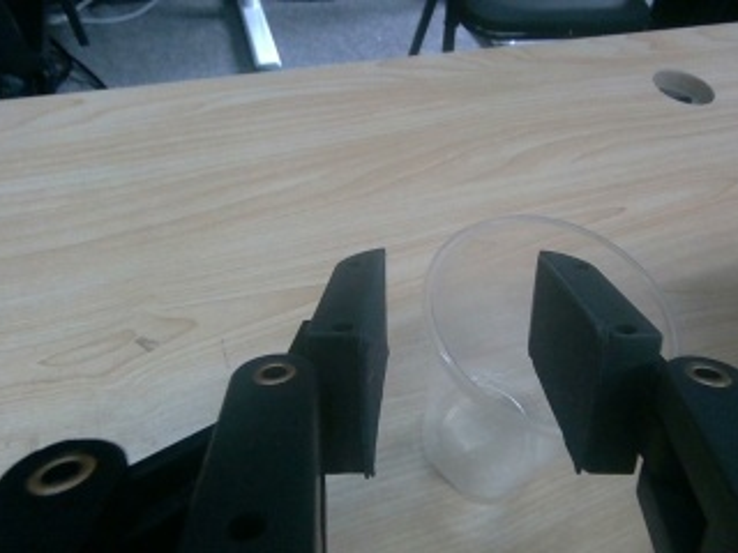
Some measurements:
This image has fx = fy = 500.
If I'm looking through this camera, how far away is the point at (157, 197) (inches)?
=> 11.2 inches
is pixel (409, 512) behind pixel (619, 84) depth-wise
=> No
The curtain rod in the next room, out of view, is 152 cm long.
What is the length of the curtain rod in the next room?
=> 152 cm
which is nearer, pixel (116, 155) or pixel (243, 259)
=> Pixel (243, 259)
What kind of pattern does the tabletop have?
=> Wood grain
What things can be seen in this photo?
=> A clear plastic cup, a light wooden table with a round hole, black gripper jaws, part of a dark chair, a pale metal leg, some cables and a grey floor.
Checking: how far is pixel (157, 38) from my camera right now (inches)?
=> 61.5 inches
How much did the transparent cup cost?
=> Can't tell from the photo
